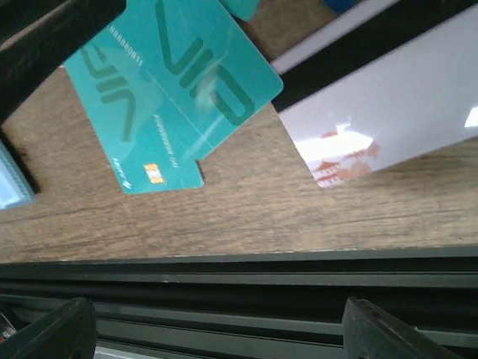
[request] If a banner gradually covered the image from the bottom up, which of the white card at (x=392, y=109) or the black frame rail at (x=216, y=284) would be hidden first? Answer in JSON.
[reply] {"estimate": "the black frame rail"}
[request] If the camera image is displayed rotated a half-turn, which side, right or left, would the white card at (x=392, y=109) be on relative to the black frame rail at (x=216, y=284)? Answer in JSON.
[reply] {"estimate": "left"}
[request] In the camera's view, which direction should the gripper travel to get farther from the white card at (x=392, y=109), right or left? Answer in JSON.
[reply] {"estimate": "left"}
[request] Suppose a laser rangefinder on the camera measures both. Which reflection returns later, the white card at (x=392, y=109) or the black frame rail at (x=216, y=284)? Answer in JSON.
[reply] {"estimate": "the black frame rail"}
